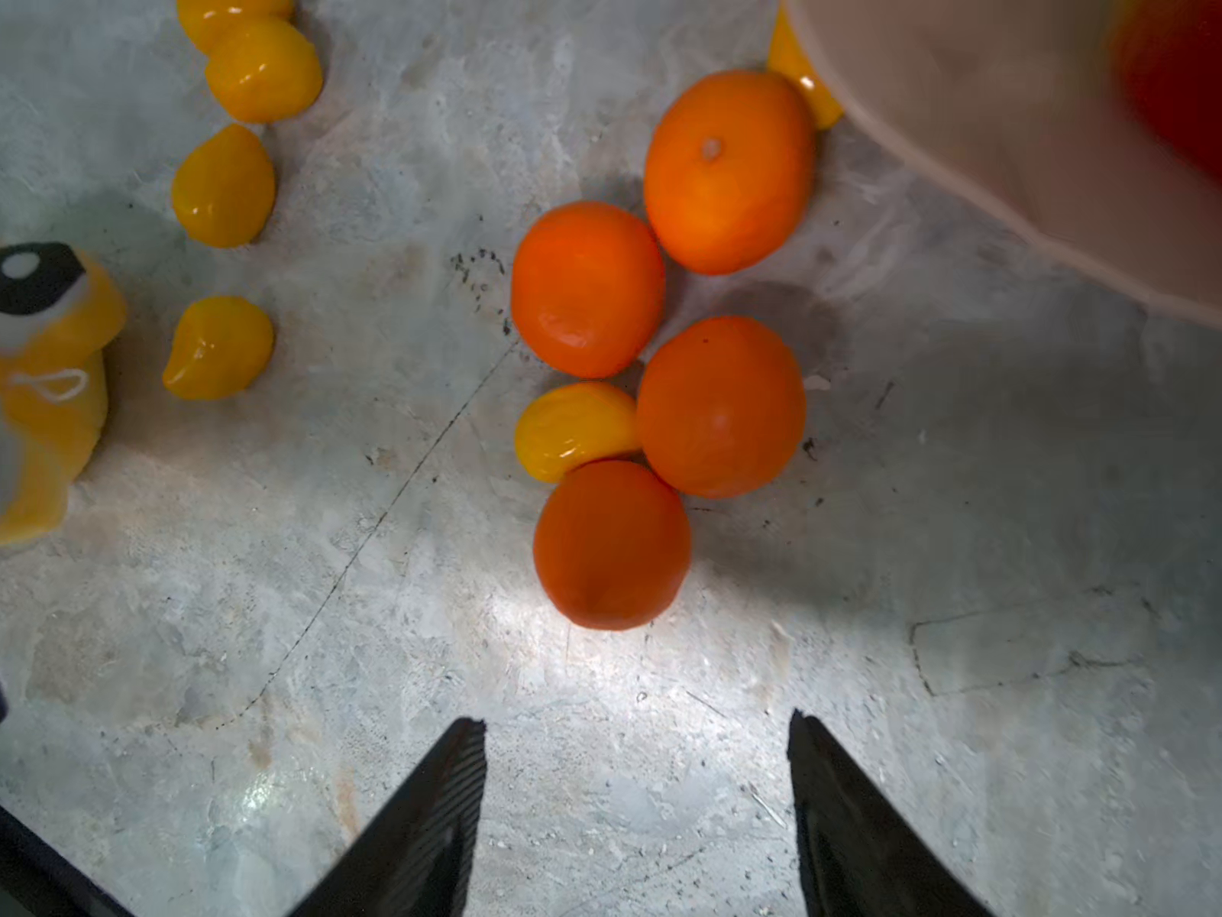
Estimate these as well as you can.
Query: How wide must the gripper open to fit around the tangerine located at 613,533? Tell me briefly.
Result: 4.0 centimetres, roughly.
